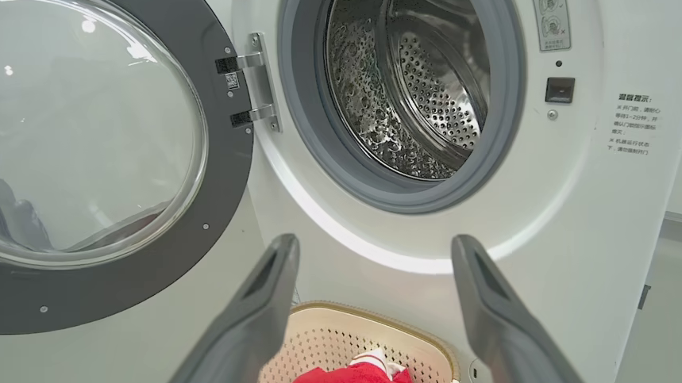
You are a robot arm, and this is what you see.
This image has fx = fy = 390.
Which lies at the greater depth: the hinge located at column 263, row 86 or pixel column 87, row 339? pixel column 87, row 339
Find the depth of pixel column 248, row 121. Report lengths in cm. approx. 53.9 centimeters
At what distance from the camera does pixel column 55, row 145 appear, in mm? approx. 381 millimeters
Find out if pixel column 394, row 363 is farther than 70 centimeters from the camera nope
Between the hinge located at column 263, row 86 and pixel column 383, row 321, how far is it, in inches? approx. 13.8 inches
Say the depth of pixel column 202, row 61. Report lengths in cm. approx. 48.3 centimeters
